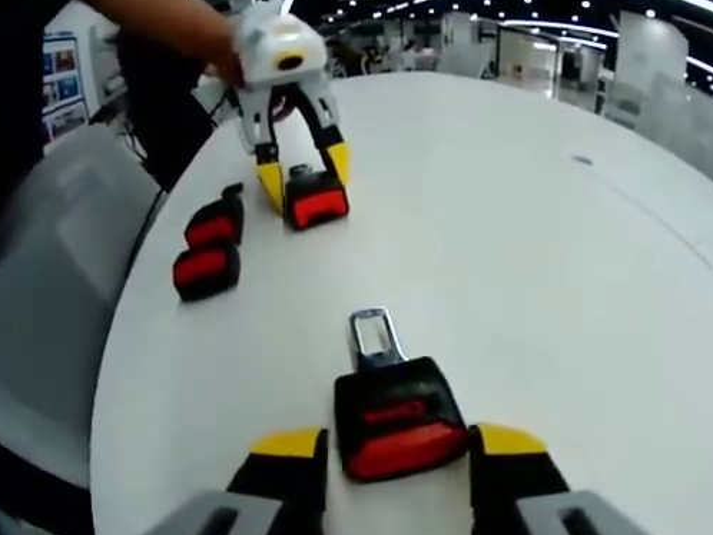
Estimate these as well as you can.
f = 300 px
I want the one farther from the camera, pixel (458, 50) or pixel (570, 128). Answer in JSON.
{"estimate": "pixel (458, 50)"}
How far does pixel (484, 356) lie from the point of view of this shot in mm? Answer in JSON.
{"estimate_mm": 146}
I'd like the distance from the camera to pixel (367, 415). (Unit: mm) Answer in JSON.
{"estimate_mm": 103}
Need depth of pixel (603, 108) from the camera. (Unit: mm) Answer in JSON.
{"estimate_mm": 1699}
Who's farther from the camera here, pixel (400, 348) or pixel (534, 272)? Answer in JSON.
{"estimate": "pixel (534, 272)"}
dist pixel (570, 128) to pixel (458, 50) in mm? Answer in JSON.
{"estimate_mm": 1284}
